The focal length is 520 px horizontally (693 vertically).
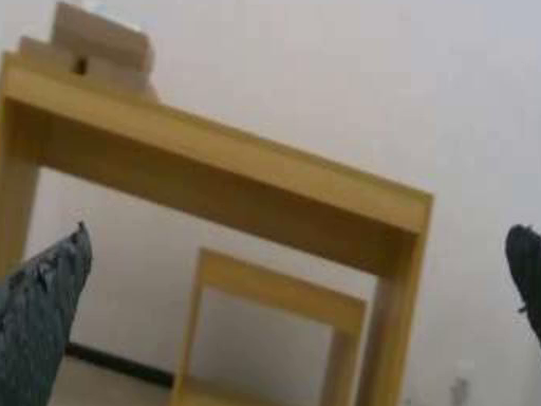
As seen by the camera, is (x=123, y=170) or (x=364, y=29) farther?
(x=364, y=29)

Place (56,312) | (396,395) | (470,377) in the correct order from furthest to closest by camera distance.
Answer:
(470,377), (396,395), (56,312)

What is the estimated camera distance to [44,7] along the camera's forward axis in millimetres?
2199

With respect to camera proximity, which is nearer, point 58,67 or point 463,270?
point 58,67

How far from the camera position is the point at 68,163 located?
1.894 meters

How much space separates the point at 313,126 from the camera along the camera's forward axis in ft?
7.443

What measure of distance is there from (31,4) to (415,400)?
212.0 centimetres

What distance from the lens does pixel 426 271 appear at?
2.273 metres

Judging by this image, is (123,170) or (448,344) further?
(448,344)

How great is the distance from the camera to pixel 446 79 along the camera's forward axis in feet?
7.636

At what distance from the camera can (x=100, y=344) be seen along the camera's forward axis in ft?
7.022

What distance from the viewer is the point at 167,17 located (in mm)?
2243

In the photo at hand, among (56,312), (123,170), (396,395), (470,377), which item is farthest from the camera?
(470,377)

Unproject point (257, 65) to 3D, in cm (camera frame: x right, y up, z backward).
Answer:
(-6.4, 44.7, -226.3)

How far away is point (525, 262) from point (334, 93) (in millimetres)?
2210

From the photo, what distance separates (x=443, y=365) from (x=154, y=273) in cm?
131.9

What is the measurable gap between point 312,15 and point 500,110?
2.986ft

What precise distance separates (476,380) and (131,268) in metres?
1.581

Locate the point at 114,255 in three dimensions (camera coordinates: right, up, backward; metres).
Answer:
(-0.682, -0.174, -2.184)

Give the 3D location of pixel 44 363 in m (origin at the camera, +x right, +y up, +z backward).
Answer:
(-0.040, -0.022, -0.088)

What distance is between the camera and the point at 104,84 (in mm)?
1594

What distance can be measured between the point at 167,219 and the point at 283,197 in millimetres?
579

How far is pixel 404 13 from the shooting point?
7.636ft
